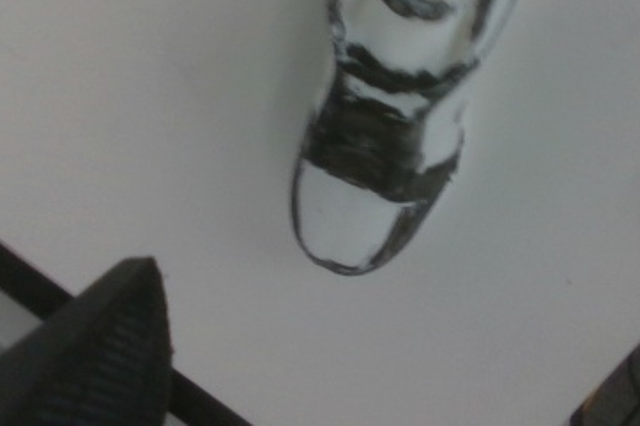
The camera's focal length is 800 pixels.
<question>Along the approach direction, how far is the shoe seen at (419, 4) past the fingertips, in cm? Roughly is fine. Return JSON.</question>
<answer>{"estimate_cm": 11}</answer>
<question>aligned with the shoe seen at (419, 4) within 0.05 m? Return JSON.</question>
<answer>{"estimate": true}</answer>
